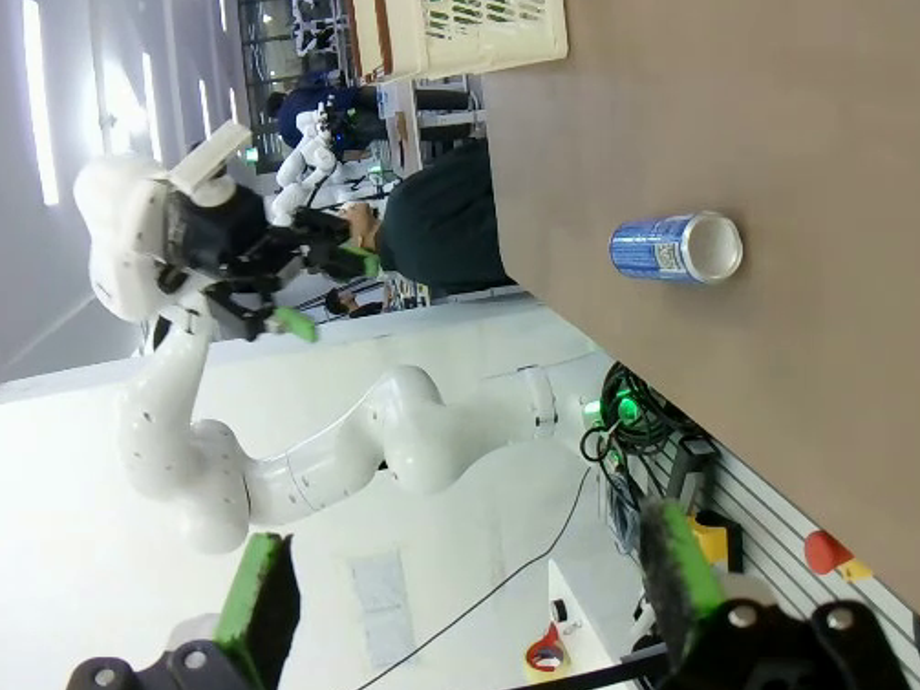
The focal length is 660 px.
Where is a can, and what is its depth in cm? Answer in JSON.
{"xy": [697, 247], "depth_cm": 45.7}
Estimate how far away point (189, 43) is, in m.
4.85
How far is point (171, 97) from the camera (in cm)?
452.7
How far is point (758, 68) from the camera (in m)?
0.39
